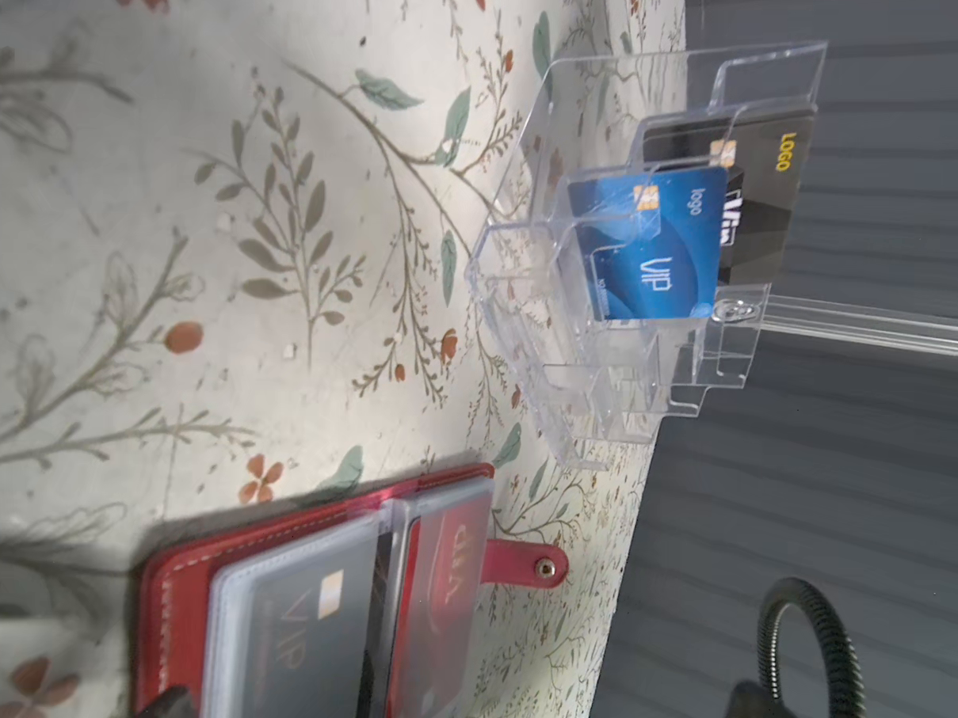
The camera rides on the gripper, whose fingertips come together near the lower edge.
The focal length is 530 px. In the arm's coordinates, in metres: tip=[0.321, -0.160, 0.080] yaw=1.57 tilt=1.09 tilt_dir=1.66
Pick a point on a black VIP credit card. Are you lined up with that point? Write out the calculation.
Black VIP credit card: at (301, 656)
Where the gripper would land if lowered vertically: (254, 611)
Offset right in the picture ≈ 0.010 m
Offset up in the picture ≈ -0.022 m
Picture right, in the arm's axes = (cos(yaw), sin(yaw)) = (cos(1.57), sin(1.57)) = (0.001, 1.000)
Picture up, in the arm's axes = (-sin(yaw), cos(yaw)) = (-1.000, 0.001)
Move = offset right × picture right + offset up × picture up = 0.010 × (0.001, 1.000) + (-0.022) × (-1.000, 0.001) = (0.022, 0.010) m
Goal = tip + move = (0.321, -0.160) + (0.022, 0.010) = (0.343, -0.150) m
Distance to move = √(0.022² + 0.010²) = 0.024 m
Lined up (within 0.02 m)? 0.024 ≥ 0.02, so no
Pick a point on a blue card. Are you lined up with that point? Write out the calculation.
Blue card: at (654, 248)
Where the gripper would land if lowered vertically: (254, 611)
Offset right in the picture ≈ 0.172 m
Offset up in the picture ≈ 0.056 m
Picture right, in the arm's axes = (cos(yaw), sin(yaw)) = (cos(1.57), sin(1.57)) = (0.001, 1.000)
Picture up, in the arm's axes = (-sin(yaw), cos(yaw)) = (-1.000, 0.001)
Move = offset right × picture right + offset up × picture up = 0.172 × (0.001, 1.000) + 0.056 × (-1.000, 0.001) = (-0.056, 0.172) m
Goal = tip + move = (0.321, -0.160) + (-0.056, 0.172) = (0.265, 0.012) m
Distance to move = √((-0.056)² + 0.172²) = 0.181 m
Lined up (within 0.02 m)? 0.181 ≥ 0.02, so no
